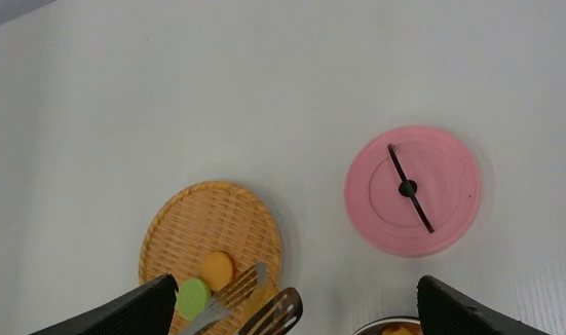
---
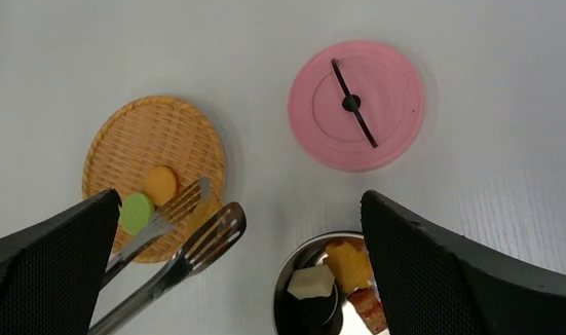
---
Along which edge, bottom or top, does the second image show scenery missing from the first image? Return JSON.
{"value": "bottom"}
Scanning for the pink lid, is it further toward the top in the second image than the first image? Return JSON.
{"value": "yes"}
